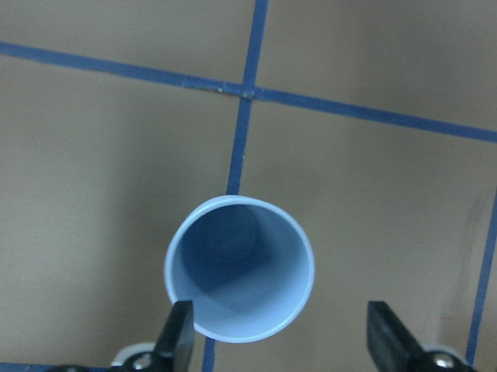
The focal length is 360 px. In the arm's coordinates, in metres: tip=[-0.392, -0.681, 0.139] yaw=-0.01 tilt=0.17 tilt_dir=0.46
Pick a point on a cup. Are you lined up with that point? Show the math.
Cup: pixel (241, 259)
Spot straight below the gripper: (241, 252)
Gap right in the picture ≈ 0.000 m
Gap up in the picture ≈ -0.006 m
Picture right, in the arm's axes = (cos(yaw), sin(yaw)) = (cos(-0.01), sin(-0.01)) = (1.000, -0.010)
Picture up, in the arm's axes = (-sin(yaw), cos(yaw)) = (0.010, 1.000)
Move = gap right · picture right + gap up · picture up = 0.000 · (1.000, -0.010) + (-0.006) · (0.010, 1.000) = (0.000, -0.006) m
Target = tip + move = (-0.392, -0.681) + (0.000, -0.006) = (-0.392, -0.687) m
Length of the move = √(0.000² + (-0.006)²) = 0.006 m
Lined up (within 0.02 m)? 0.006 < 0.02, so yes
